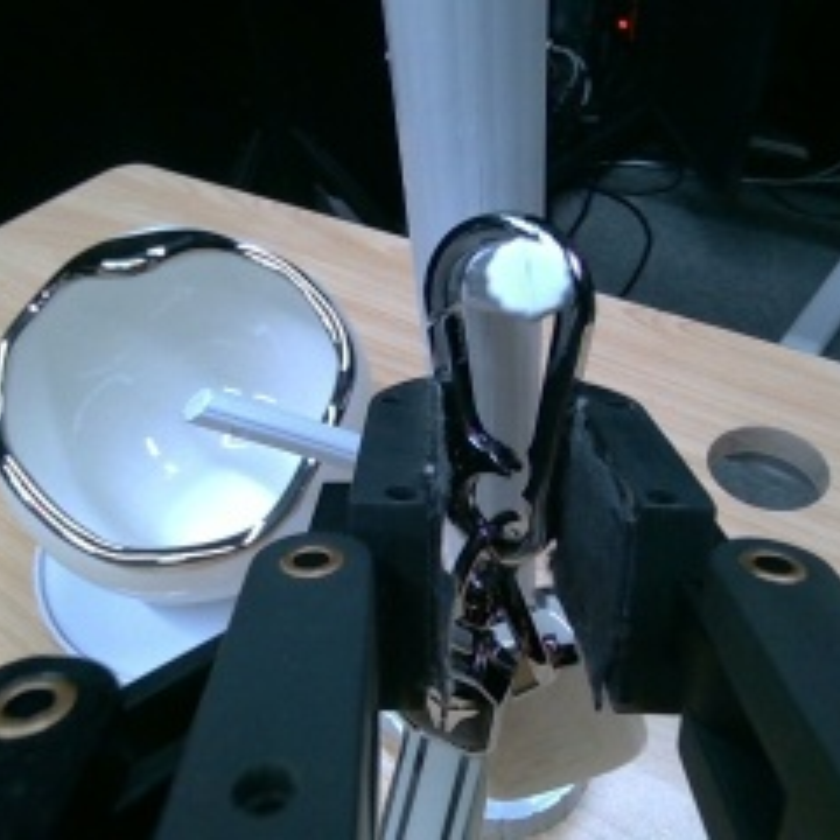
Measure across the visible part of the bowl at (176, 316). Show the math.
Physical span ~ 12.5 cm
Edges: (40, 542), (307, 275)
Span in the image = sqrt((307 - 40)**2 + (542 - 275)**2) = 378 px
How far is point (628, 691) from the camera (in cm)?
7.9
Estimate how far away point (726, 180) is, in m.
1.498
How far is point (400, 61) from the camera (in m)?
0.103
